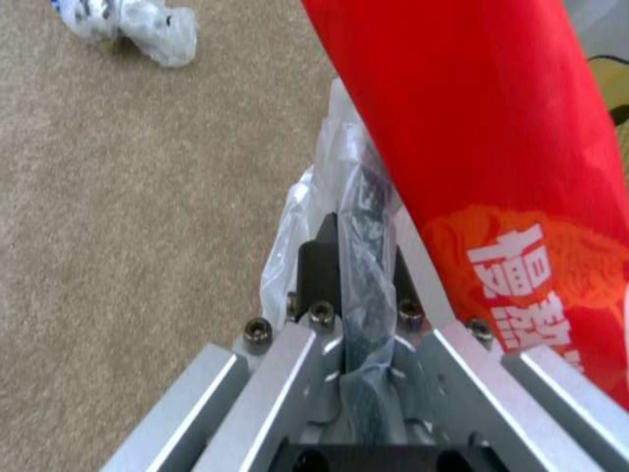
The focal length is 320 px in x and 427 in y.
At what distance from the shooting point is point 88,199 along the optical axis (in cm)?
35.3

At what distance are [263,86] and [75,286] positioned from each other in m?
0.282

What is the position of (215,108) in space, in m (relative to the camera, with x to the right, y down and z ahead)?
(-0.125, -0.126, 0.411)

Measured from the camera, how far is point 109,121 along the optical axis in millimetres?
383

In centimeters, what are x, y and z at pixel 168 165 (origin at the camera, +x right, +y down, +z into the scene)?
(-17.1, -6.6, 37.8)

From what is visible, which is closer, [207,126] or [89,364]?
[89,364]

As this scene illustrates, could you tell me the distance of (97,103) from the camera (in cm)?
38.7

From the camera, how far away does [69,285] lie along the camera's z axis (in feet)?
1.067

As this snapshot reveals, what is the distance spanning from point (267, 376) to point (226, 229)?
1.011 ft

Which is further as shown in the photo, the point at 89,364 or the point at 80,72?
the point at 80,72

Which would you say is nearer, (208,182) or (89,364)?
(89,364)

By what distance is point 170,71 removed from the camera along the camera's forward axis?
16.33 inches

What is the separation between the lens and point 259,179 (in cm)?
39.3

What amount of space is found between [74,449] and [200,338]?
0.418ft

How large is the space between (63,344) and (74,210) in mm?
109

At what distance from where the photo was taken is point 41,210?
0.341 meters

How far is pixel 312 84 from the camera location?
44.8 centimetres

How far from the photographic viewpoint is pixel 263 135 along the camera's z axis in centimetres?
41.1

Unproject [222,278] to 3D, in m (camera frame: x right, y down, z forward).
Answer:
(-0.099, 0.033, 0.352)

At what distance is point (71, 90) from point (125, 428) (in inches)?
12.14

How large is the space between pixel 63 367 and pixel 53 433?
4.4 cm
